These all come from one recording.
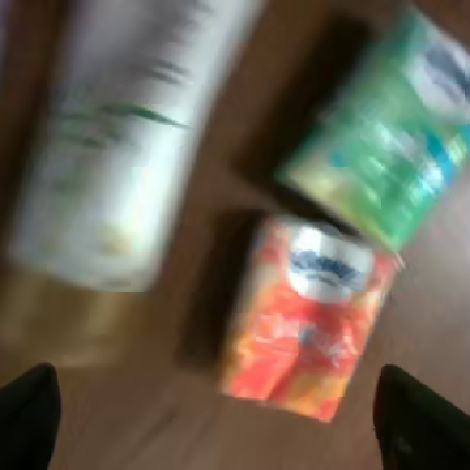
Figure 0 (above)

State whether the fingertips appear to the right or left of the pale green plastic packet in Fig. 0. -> left
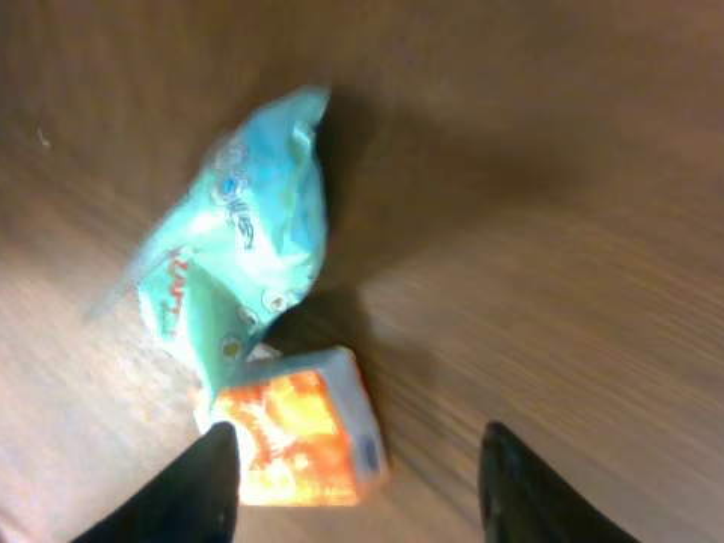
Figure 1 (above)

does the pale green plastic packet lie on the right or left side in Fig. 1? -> left
